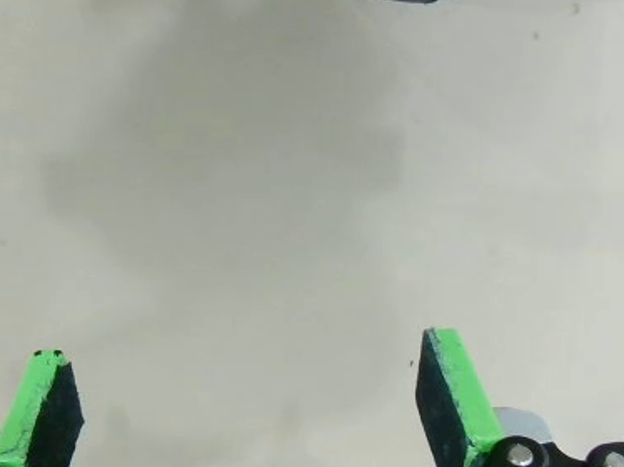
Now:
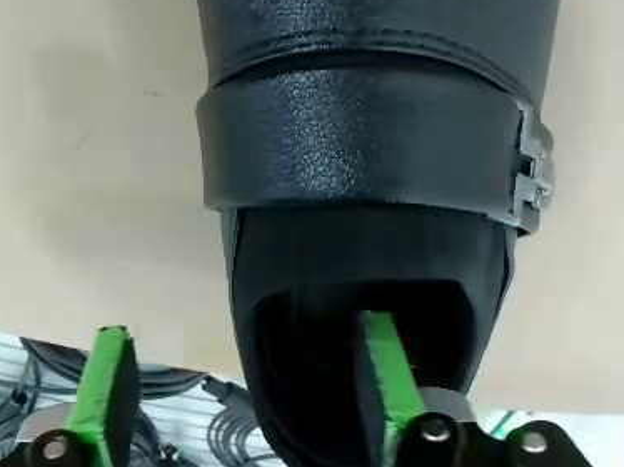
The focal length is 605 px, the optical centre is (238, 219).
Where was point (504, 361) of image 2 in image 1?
[190, 432]
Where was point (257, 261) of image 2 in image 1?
moved
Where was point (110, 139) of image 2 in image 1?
out of view
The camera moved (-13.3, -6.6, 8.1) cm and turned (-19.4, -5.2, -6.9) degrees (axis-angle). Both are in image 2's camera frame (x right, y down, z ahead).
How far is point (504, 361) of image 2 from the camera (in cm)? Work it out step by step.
Same point in image 1: (190, 432)
Lens distortion: too large to triangulate
Depth by eye ~ 27.0 cm
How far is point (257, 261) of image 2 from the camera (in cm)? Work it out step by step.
Same point in image 1: it moved, so can't triangulate
Depth by eye ~ 11.8 cm
